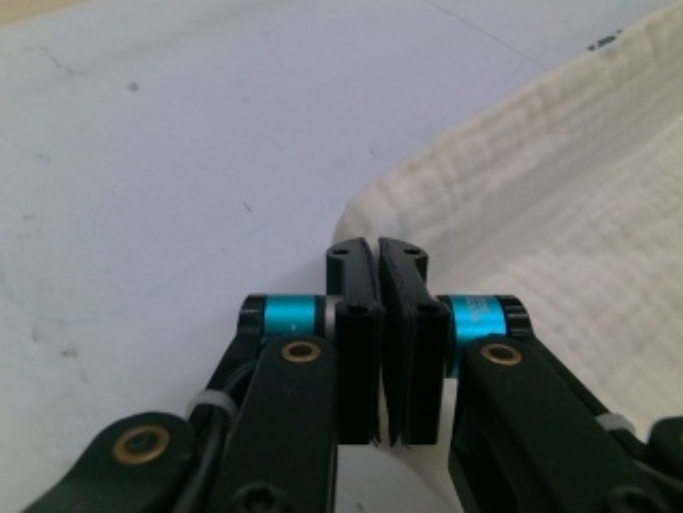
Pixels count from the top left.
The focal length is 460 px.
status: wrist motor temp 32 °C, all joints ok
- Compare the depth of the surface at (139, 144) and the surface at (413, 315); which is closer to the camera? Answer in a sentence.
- It's the surface at (413, 315).
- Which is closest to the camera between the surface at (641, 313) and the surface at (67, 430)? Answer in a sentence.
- The surface at (67, 430) is the nearer one.
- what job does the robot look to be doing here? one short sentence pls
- It seems to be handling a cream cloth on a table, maybe to fold or straighten it.
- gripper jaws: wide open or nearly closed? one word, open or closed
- Closed
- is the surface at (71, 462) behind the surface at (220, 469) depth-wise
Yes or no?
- yes
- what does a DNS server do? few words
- Turns domain names into IP addresses
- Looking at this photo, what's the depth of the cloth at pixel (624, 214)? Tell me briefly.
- 0.198 meters, roughly.
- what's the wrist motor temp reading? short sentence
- The wrist motor is at 32 °C.
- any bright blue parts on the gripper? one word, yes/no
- Yes
